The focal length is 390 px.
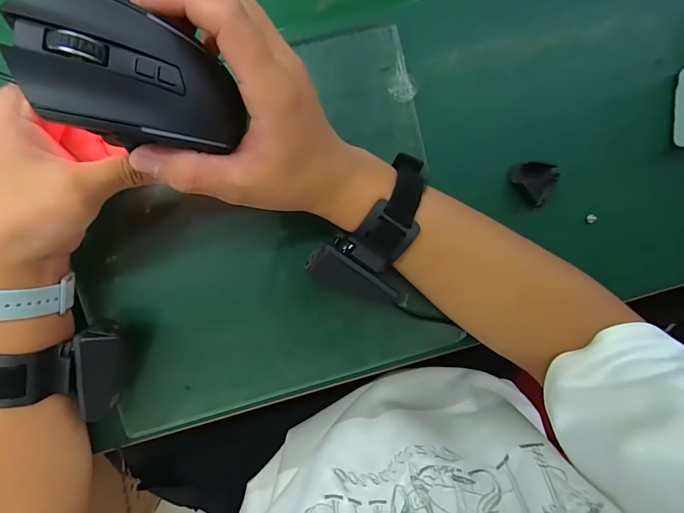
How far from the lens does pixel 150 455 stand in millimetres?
462

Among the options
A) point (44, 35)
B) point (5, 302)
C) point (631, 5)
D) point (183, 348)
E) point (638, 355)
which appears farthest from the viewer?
point (631, 5)

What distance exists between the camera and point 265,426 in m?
0.483

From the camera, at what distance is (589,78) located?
400 mm

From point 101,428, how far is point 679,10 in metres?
0.616

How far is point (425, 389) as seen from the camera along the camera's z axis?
43.9cm

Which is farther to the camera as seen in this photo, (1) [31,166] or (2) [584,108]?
(2) [584,108]

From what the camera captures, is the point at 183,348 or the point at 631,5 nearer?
the point at 183,348

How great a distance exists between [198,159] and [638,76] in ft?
1.337

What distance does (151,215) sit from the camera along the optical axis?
304 millimetres

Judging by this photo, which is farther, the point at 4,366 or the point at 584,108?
the point at 584,108

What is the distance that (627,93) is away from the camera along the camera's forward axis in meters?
0.385

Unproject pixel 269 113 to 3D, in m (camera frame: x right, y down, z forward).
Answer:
(-0.038, -0.075, 0.200)

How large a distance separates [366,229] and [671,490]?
213mm

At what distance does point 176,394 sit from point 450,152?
454 mm

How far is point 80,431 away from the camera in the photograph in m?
0.291

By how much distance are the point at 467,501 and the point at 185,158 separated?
0.894 ft

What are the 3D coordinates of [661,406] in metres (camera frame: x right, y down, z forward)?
(0.178, 0.084, 0.224)

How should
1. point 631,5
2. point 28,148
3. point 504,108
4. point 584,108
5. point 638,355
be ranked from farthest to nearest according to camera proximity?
point 504,108 → point 584,108 → point 631,5 → point 638,355 → point 28,148

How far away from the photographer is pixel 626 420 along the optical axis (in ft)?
0.758

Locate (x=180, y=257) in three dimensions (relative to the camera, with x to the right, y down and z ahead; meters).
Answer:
(-0.132, 0.001, 0.311)

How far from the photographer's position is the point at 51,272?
25.2cm

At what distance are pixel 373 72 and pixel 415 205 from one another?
0.127 metres
